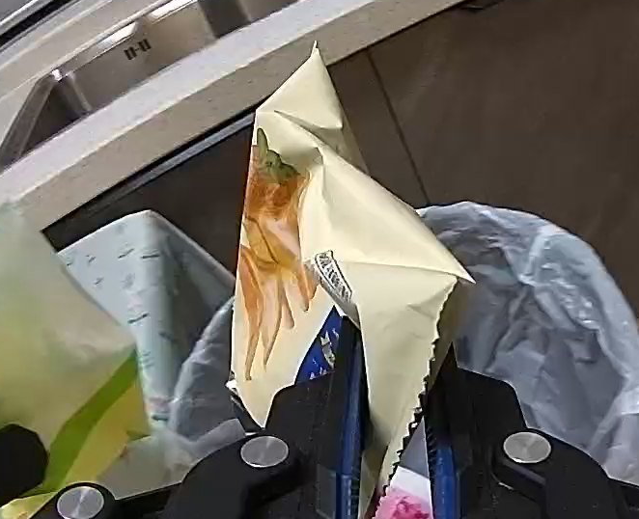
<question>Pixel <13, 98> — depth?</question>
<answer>approx. 92.9 centimetres</answer>
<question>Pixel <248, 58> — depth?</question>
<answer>approx. 52.5 centimetres</answer>
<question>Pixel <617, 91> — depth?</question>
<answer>approx. 66.3 centimetres</answer>
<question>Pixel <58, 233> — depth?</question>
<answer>approx. 55.4 centimetres</answer>
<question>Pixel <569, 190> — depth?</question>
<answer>approx. 72.7 centimetres</answer>
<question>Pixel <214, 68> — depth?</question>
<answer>approx. 54.3 centimetres</answer>
